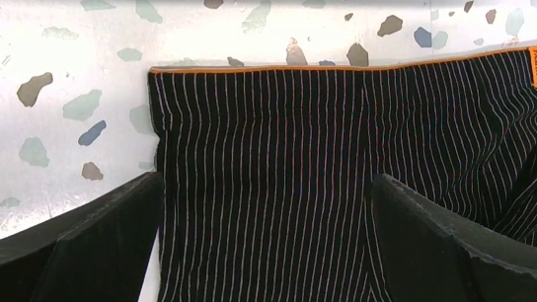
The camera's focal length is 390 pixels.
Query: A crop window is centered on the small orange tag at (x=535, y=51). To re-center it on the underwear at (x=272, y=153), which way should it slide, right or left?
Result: left
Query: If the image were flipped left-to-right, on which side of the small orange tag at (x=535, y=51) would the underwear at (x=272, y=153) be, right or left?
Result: right
